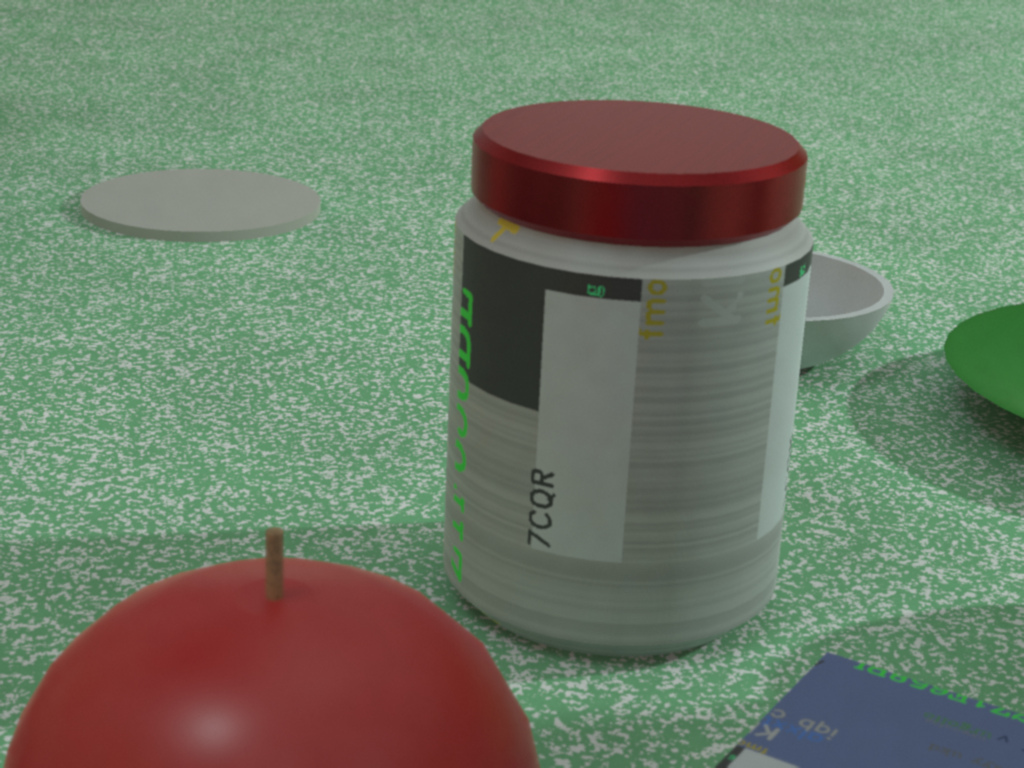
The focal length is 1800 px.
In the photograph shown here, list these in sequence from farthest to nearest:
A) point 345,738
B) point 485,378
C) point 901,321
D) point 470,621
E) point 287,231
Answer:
point 287,231, point 901,321, point 470,621, point 485,378, point 345,738

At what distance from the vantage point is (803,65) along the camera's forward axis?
104.2cm

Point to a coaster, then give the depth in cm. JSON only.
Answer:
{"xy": [200, 205], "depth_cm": 69.2}

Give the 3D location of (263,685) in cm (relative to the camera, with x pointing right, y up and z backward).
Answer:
(-3.3, -4.0, -23.6)

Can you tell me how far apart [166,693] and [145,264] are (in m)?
0.414

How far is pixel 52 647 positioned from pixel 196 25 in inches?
29.46

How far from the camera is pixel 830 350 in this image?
544 mm

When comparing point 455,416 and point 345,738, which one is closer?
point 345,738

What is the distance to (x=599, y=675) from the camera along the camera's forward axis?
1.250ft

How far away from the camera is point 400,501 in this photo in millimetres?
458

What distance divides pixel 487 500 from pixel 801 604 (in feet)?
0.273

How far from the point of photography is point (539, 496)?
1.226 ft

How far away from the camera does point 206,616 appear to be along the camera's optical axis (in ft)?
0.813

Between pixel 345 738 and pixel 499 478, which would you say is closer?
pixel 345 738

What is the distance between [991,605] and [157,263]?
0.334m

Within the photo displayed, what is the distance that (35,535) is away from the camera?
16.95 inches

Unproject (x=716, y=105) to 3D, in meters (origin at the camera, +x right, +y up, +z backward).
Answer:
(0.106, 0.144, -0.927)

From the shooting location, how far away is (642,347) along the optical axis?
357mm
